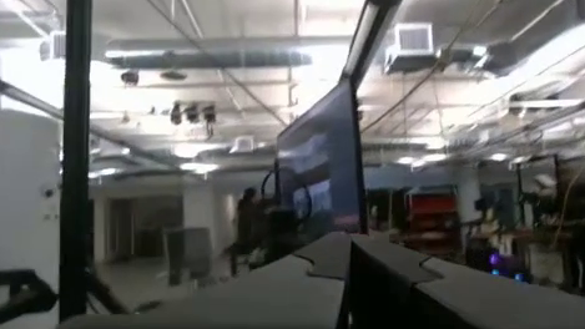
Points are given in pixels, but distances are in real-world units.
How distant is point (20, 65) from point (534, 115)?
5930mm

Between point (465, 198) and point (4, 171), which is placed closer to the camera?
point (4, 171)

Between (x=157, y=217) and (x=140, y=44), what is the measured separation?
2.025 metres

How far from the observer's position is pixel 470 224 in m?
5.296

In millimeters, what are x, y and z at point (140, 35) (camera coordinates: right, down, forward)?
(-1461, -1241, 3999)

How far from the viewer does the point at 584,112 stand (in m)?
5.108

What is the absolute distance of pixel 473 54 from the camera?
14.520ft

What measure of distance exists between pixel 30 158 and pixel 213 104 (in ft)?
6.955

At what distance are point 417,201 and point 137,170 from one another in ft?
11.827

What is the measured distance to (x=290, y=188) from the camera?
1.528 metres

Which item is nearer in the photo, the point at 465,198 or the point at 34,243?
the point at 34,243

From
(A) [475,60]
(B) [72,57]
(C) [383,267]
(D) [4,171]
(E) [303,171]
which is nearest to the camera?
(C) [383,267]

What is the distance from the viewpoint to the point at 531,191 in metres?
4.975

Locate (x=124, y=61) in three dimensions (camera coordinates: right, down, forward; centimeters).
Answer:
(-162.5, -99.3, 401.5)

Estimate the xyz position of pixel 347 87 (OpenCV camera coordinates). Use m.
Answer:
(0.151, -0.208, 1.104)

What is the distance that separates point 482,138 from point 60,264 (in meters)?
5.591

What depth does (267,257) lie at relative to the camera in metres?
0.610

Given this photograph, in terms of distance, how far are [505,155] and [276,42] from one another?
3.519 m

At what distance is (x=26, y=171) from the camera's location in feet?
12.495

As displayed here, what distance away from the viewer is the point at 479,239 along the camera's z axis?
206.33 inches

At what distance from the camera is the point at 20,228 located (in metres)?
3.713

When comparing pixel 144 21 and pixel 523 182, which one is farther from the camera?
pixel 523 182

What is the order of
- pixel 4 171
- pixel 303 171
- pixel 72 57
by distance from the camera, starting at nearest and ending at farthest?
pixel 72 57 < pixel 303 171 < pixel 4 171
